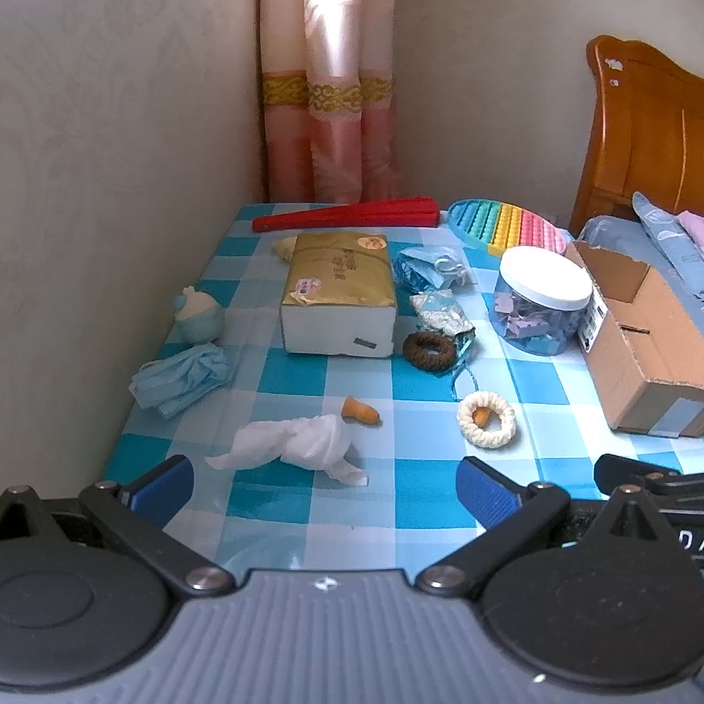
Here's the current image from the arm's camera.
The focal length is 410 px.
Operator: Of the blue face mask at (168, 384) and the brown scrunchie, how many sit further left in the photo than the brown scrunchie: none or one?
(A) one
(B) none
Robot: (A)
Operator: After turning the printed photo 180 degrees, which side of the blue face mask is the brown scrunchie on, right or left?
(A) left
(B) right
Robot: (A)
